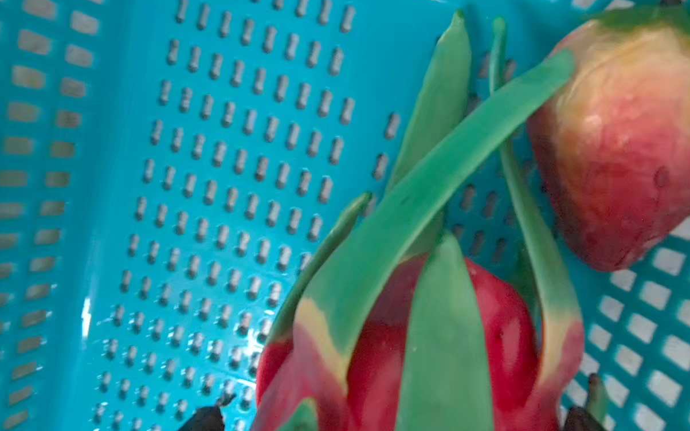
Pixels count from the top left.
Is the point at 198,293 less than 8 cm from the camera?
Nope.
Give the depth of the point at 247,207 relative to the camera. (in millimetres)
168 mm.
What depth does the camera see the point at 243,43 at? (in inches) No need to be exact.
6 in.
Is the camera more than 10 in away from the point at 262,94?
Nope.
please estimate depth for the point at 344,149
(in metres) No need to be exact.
0.15 m.
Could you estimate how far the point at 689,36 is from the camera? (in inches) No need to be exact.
3 in.
